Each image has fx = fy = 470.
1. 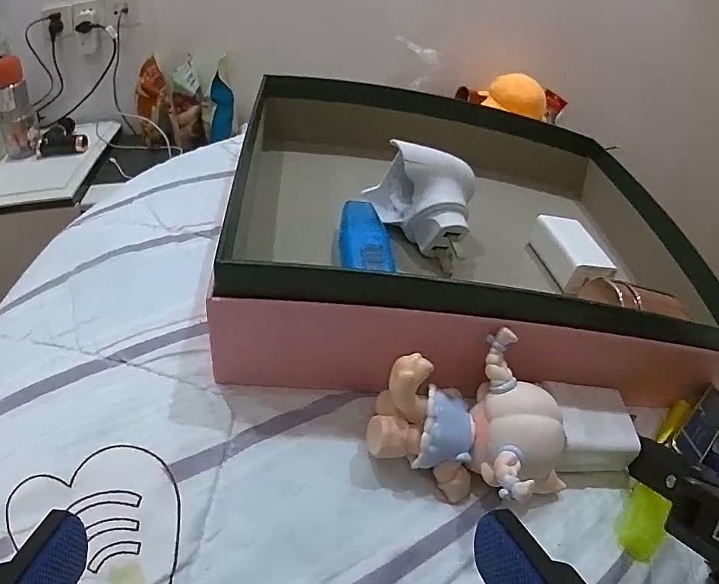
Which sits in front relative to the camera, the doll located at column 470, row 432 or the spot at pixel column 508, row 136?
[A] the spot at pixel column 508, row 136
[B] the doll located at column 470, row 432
B
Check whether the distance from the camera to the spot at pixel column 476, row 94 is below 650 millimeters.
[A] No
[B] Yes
A
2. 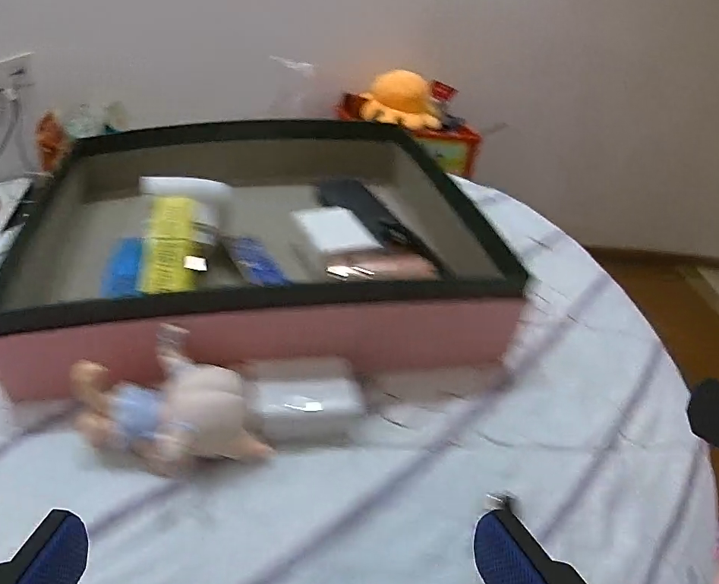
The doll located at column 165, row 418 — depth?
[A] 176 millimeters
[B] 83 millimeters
A
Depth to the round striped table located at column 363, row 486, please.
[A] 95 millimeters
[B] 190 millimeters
B
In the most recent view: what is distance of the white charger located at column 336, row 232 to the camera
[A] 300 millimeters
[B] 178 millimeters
A
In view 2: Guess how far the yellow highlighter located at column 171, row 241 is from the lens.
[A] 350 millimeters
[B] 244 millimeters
B
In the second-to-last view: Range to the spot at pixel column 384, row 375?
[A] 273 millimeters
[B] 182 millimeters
B
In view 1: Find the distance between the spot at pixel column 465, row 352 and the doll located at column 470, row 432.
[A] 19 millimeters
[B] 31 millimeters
B
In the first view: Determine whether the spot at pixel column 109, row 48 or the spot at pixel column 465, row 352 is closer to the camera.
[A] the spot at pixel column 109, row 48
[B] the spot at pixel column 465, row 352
B
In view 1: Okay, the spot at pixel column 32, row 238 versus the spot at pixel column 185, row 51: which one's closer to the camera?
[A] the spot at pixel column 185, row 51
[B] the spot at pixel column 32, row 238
B
